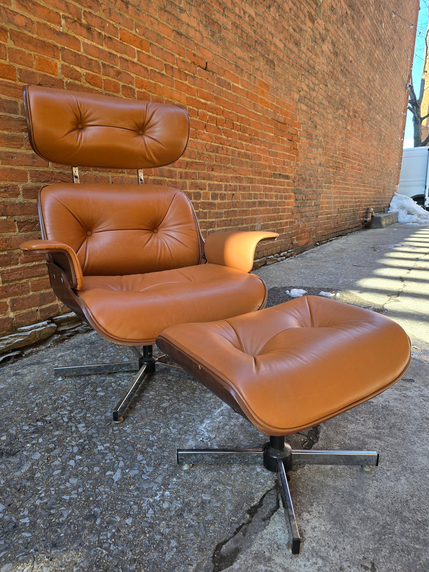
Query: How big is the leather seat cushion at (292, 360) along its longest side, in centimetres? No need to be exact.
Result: Around 55 cm
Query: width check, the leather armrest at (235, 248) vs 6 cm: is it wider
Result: Yes
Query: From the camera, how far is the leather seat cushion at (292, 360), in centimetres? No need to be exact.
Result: Around 99 cm
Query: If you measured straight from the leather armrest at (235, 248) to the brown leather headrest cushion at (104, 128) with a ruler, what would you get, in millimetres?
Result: Around 640 mm
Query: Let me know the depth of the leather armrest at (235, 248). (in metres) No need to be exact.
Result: Around 1.61 m
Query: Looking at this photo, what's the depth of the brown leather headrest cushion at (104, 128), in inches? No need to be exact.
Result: Around 65 in
